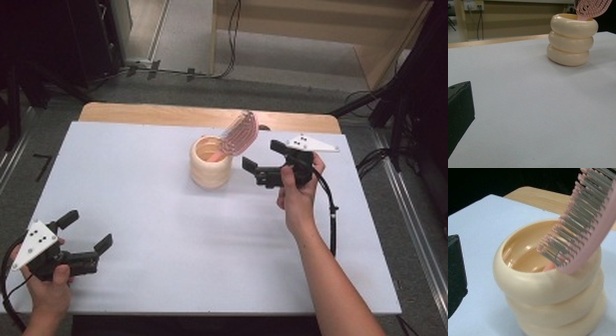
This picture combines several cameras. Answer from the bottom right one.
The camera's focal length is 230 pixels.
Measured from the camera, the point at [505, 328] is 27.1 cm away.
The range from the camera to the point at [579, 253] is 13.4 cm.
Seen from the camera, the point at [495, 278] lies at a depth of 21.0 cm.
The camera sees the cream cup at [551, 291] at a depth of 18.1 cm.
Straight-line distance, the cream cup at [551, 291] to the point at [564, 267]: 3.7 cm.
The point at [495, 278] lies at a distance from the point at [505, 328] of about 8.8 cm.
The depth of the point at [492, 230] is 45.3 cm.
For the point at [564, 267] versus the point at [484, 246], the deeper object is the point at [484, 246].
